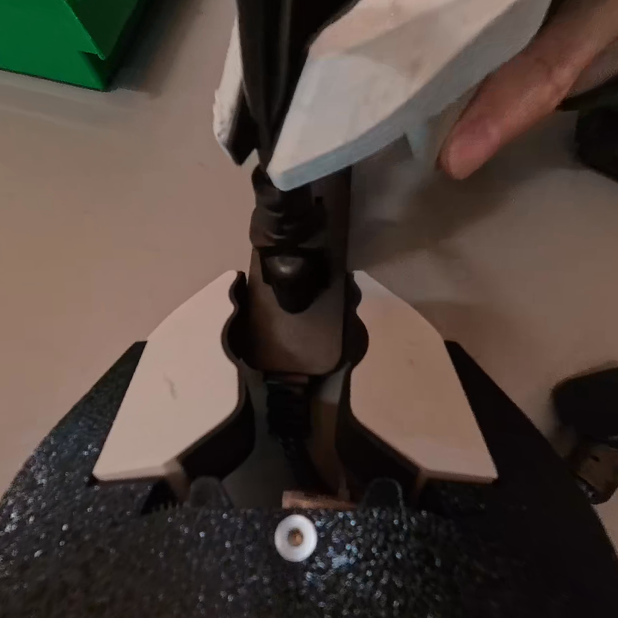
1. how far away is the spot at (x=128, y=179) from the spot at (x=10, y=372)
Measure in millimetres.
It comes to 104 mm.
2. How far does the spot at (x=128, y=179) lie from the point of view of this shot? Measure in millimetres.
Looks like 168 mm.
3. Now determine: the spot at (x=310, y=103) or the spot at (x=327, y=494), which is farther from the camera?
The spot at (x=327, y=494) is further away.
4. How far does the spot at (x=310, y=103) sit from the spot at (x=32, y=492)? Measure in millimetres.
About 84 mm.
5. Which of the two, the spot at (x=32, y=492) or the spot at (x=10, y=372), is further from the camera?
The spot at (x=10, y=372), I'd say.
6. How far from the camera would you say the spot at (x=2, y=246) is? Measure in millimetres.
The depth is 156 mm.
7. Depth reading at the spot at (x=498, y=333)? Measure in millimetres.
Around 154 mm.
